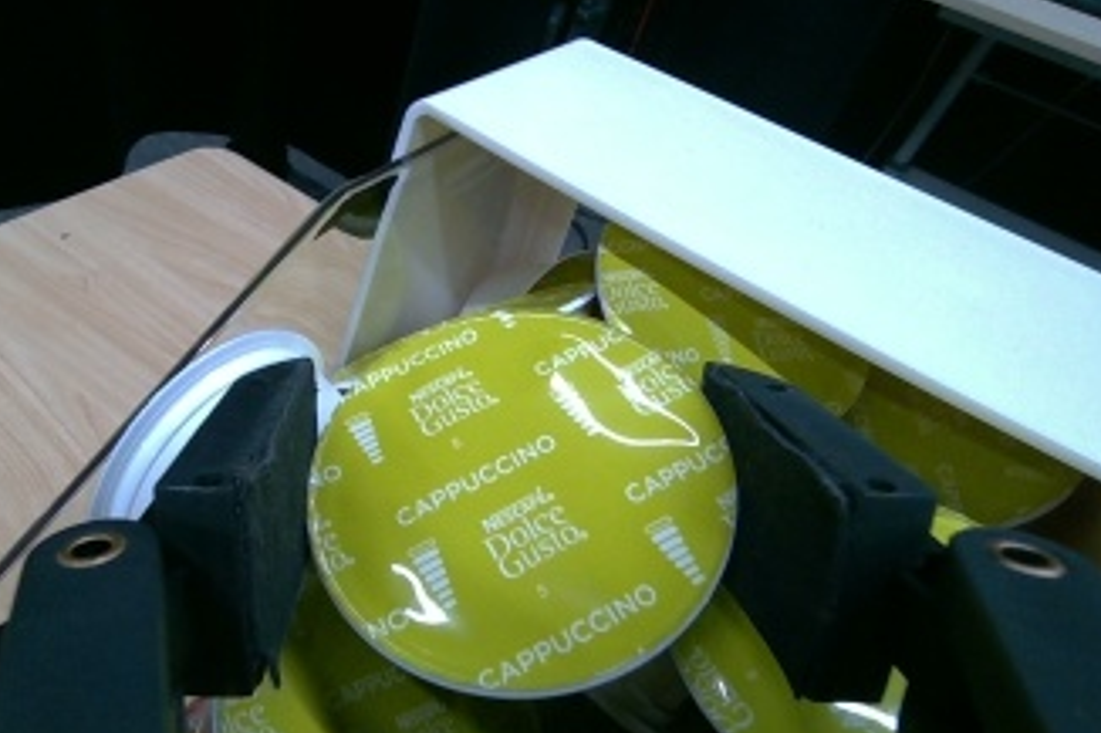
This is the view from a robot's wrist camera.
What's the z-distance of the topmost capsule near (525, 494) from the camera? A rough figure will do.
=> 3 in
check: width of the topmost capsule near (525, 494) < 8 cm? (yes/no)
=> yes
